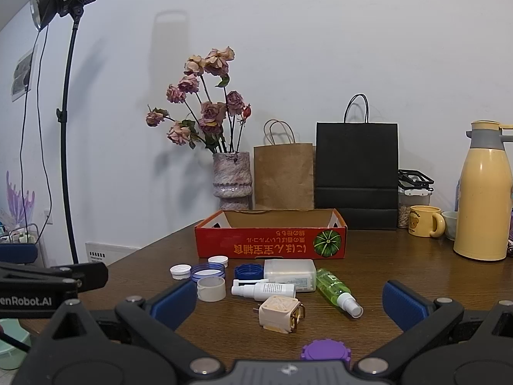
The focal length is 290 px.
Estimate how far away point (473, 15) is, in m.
0.746
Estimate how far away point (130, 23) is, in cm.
97.9
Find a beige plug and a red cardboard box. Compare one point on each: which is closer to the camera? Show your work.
Beige plug: pixel (281, 315), depth ≈ 33.6 cm
Red cardboard box: pixel (270, 240), depth ≈ 60.2 cm
Comparison: 33.6 < 60.2
Answer: beige plug
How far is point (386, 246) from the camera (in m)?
0.686
